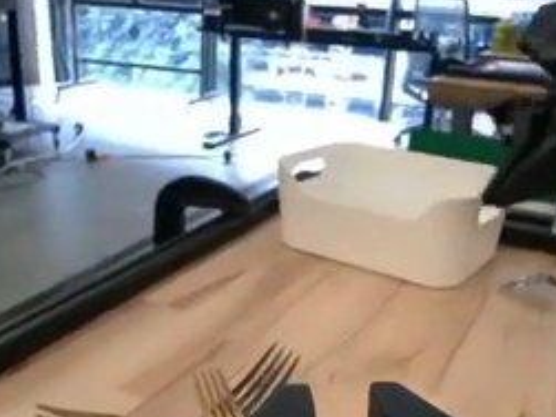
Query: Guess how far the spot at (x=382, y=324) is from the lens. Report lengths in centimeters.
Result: 53.5 cm, roughly.
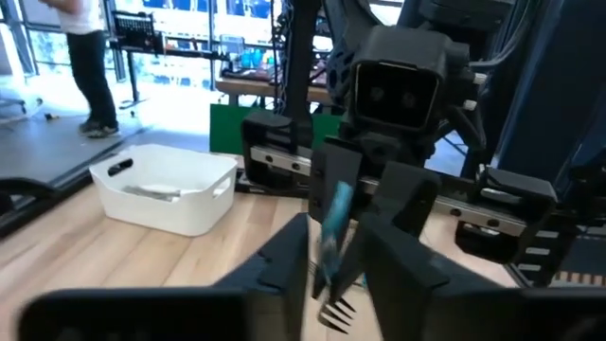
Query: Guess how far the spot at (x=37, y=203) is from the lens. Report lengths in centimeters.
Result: 47.8 cm, roughly.
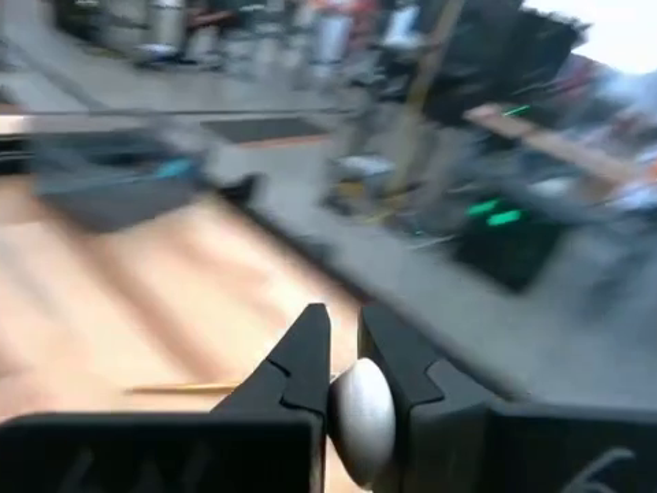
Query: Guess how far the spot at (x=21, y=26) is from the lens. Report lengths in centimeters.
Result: 412.2 cm, roughly.
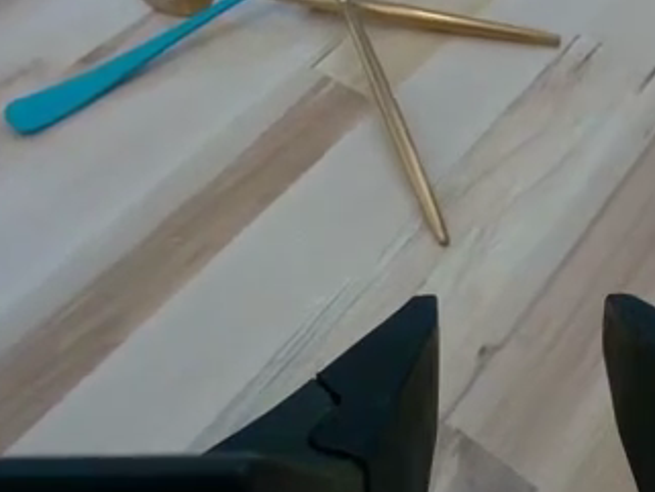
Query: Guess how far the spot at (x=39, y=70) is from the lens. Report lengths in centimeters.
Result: 32.1 cm, roughly.
